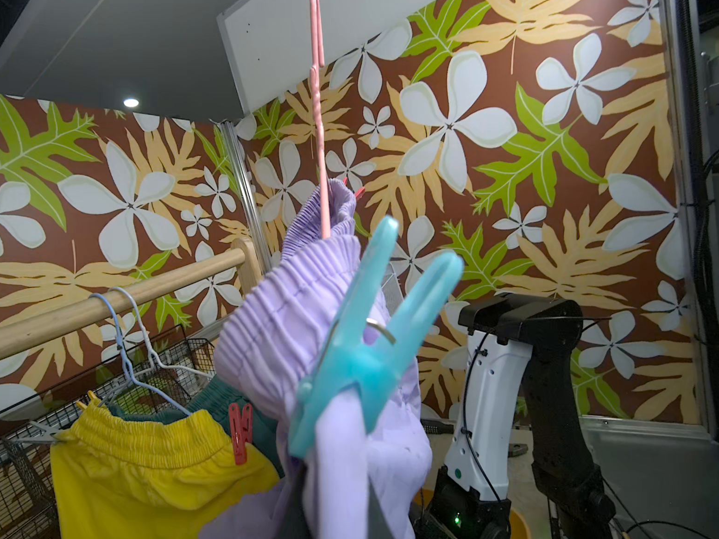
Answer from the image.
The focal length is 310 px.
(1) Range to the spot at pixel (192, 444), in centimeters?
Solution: Around 32.9 cm.
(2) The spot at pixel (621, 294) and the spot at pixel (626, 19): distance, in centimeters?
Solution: About 47.8 cm.
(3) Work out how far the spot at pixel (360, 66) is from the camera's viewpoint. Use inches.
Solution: Around 30.2 in.
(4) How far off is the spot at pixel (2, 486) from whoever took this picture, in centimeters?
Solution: Estimated at 45.7 cm.
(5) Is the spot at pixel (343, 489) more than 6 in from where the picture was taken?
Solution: no
